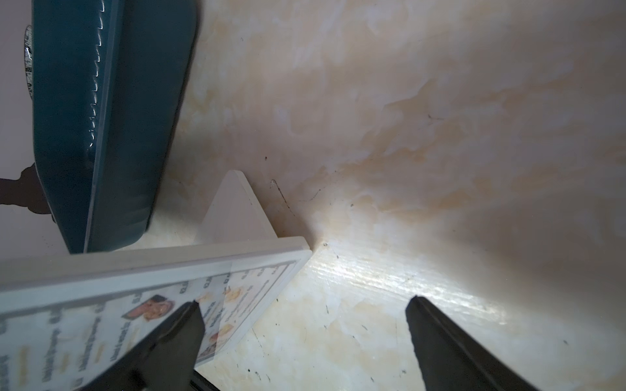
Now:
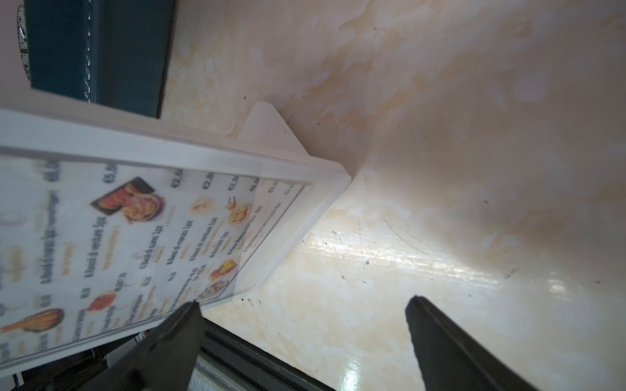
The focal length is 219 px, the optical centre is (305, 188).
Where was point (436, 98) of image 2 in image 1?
[504, 209]
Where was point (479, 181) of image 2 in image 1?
[559, 316]
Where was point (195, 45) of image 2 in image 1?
[212, 91]
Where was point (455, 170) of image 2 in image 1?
[526, 296]
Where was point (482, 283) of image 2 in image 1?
out of view
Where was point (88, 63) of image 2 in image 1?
[95, 113]
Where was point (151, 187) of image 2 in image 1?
moved
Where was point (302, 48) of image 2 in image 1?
[338, 120]
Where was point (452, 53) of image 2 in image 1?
[529, 163]
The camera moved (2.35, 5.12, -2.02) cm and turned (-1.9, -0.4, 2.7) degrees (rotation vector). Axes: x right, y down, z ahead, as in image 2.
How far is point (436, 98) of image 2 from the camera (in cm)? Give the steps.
Same point in image 1: (504, 209)
Lens distortion: small, but non-square pixels can throw off triangulation
Estimated depth ≈ 13.0 cm
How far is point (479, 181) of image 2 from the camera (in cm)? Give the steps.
Same point in image 1: (559, 316)
Lens distortion: small, but non-square pixels can throw off triangulation
Estimated depth ≈ 12.5 cm
